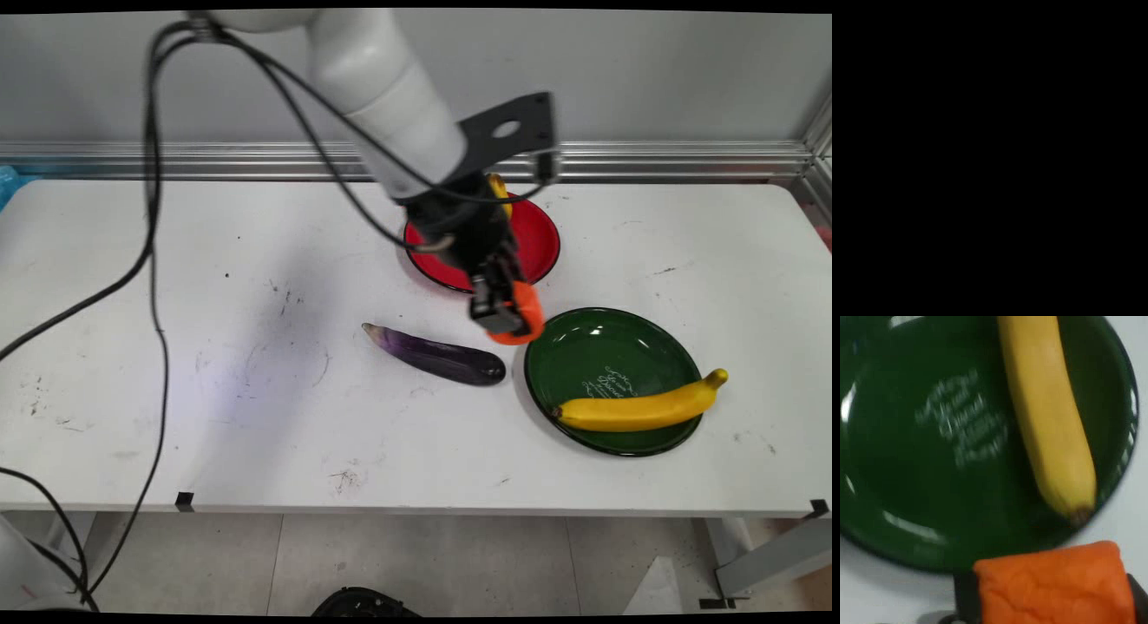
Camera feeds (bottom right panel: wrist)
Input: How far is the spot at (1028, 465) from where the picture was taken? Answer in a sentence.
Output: I'd estimate 15.6 inches.
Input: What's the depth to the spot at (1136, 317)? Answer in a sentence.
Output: It's roughly 17.1 inches from the lens.
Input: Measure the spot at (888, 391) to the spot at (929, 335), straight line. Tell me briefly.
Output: About 2.0 inches, straight-line.
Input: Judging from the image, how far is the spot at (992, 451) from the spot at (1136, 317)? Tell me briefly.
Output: ~5.6 inches
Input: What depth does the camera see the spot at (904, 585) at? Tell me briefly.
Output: Depth: 14.6 inches.
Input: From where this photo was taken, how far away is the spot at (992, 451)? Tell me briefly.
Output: Approximately 15.7 inches.
